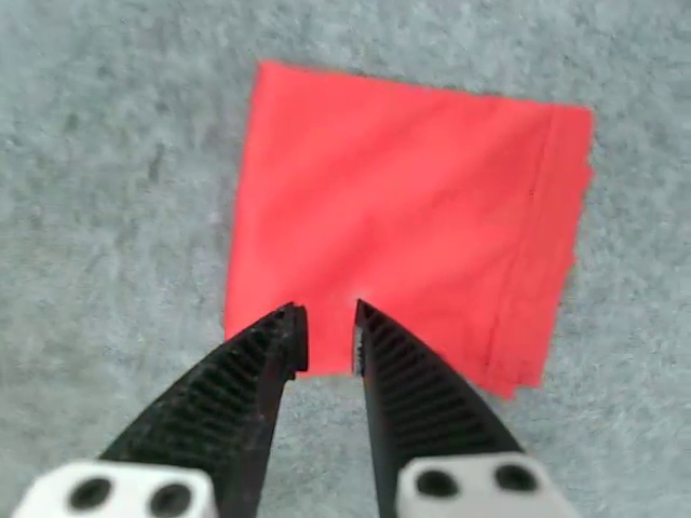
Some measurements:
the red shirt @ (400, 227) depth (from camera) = 23.6 cm
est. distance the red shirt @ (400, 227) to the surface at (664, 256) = 16.2 cm
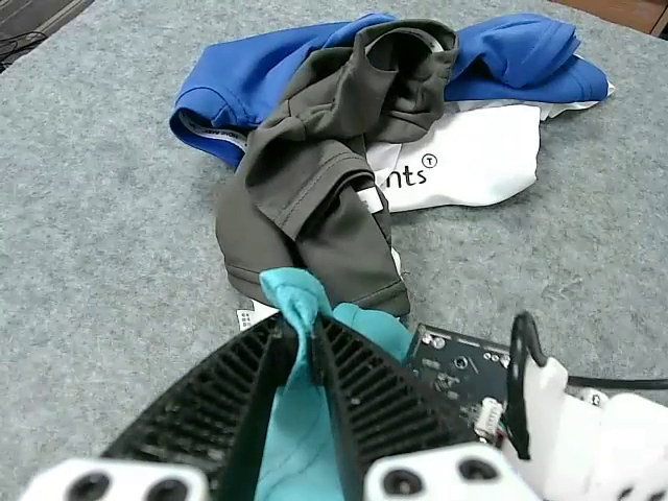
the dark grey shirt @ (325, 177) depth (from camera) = 28.1 cm
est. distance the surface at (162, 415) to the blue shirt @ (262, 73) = 32.5 cm
